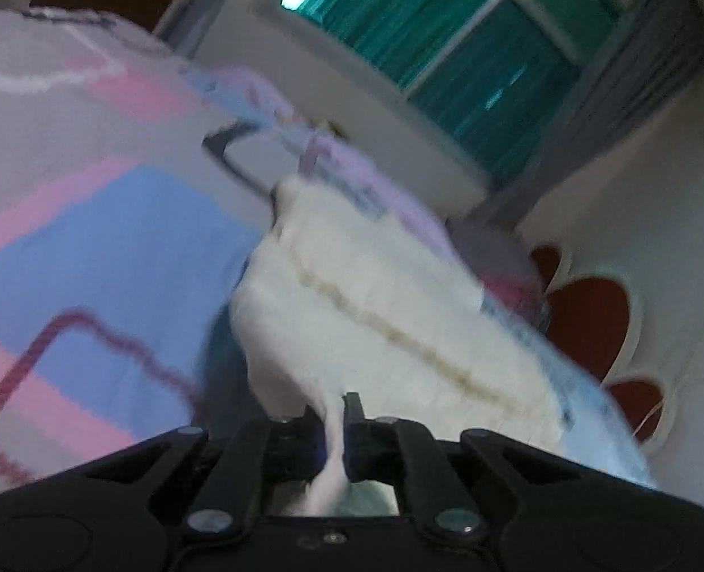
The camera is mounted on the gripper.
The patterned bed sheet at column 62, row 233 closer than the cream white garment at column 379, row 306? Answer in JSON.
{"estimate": true}

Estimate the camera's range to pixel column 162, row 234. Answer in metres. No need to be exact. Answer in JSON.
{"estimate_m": 0.28}

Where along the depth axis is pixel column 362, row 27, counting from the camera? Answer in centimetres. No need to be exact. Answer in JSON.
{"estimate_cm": 170}

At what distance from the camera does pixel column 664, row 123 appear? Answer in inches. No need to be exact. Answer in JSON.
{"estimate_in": 71}

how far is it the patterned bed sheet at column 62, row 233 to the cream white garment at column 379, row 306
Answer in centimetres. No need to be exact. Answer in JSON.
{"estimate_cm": 27}

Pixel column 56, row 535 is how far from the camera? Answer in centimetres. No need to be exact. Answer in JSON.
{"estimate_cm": 4}

